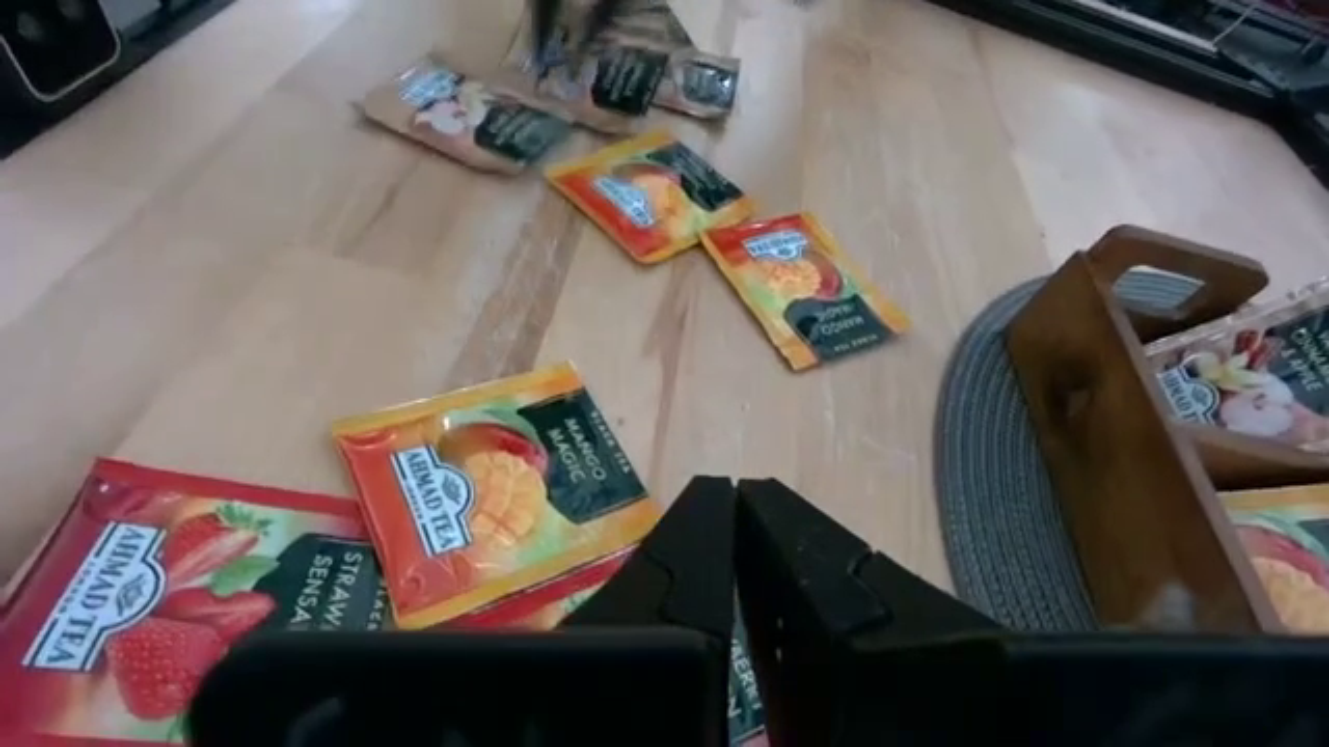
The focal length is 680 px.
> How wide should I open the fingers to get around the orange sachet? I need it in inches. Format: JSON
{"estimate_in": 2.9}
